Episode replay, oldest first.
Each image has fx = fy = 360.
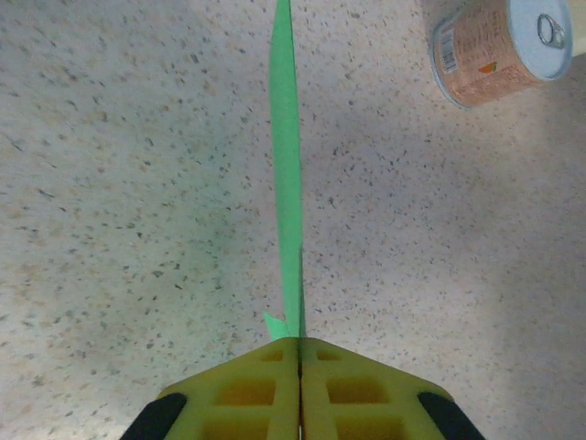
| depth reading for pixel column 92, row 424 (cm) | 16.1 |
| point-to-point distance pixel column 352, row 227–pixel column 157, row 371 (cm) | 13.9 |
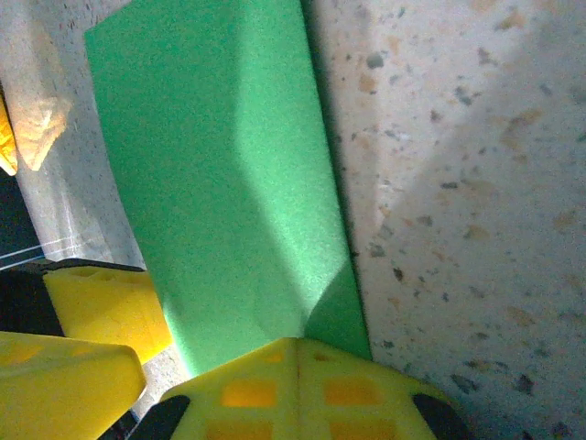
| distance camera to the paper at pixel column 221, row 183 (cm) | 9.2 |
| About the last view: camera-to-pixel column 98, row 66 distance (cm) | 12.5 |
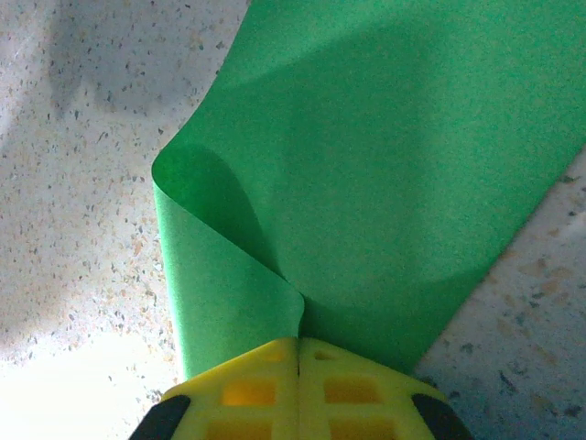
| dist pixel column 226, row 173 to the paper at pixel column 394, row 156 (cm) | 5.2 |
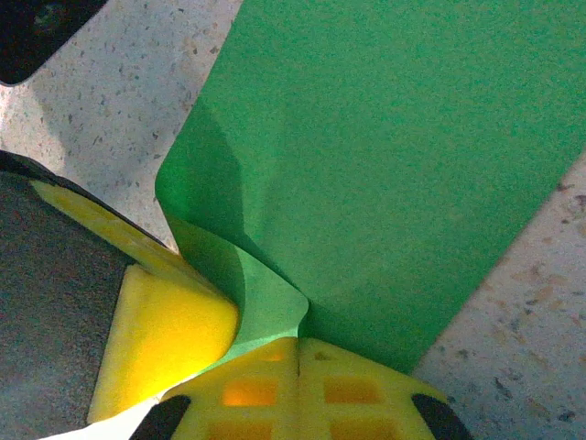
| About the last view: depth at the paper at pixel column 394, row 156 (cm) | 8.3 |
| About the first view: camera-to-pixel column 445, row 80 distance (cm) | 27.2 |
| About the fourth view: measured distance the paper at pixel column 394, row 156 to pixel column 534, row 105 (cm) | 2.8 |
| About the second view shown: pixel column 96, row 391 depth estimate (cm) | 9.1 |
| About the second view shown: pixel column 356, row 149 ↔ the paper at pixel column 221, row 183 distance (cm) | 4.2 |
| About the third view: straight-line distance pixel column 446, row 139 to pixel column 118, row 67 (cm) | 13.4 |
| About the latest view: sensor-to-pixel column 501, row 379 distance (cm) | 7.1 |
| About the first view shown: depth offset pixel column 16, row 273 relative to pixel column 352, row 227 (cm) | -8.5 |
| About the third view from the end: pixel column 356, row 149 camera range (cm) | 6.2 |
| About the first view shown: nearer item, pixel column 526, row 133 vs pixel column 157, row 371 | pixel column 157, row 371 |
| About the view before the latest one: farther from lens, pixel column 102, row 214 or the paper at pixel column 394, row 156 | pixel column 102, row 214 |
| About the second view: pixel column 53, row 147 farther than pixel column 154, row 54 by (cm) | 15.3 |
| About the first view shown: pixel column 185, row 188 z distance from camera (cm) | 18.4 |
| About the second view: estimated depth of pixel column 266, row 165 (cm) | 7.7 |
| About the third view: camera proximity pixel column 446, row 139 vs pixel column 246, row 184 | pixel column 446, row 139 |
